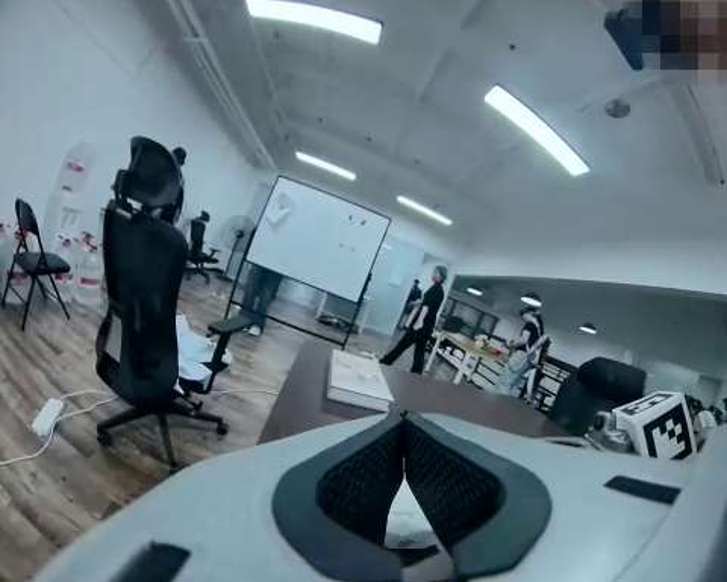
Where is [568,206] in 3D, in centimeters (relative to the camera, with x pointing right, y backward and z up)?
(319.0, -268.4, 139.7)

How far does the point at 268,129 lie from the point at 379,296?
14.425 feet

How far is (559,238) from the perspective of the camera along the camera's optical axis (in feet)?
9.039

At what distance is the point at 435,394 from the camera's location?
0.789m

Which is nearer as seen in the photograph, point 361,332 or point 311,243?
point 311,243

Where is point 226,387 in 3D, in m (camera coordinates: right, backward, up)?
(-1.009, -1.495, -0.680)

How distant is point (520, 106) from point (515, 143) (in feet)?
5.568

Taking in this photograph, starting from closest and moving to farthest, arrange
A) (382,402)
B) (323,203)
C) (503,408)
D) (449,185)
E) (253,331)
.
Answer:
(382,402) → (503,408) → (323,203) → (253,331) → (449,185)

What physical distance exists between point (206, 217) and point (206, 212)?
0.085 m

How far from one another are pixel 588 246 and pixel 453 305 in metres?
3.152

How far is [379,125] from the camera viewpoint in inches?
141.59

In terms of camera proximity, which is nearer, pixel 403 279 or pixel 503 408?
pixel 503 408

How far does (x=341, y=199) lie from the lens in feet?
7.058

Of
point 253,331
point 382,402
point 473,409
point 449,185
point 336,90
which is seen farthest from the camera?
point 449,185

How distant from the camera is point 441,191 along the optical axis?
459.6cm

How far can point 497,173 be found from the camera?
3365 millimetres

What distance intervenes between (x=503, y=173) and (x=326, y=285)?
11.604 feet

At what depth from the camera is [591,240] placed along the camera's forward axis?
2192mm

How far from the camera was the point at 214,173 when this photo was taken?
12.120 ft

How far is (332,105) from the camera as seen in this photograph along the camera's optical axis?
3477 mm

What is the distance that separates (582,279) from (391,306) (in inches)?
149.65

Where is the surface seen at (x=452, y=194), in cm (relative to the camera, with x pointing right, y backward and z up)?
(188.4, -457.2, 213.0)

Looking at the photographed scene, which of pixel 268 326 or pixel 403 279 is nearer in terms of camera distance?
pixel 268 326
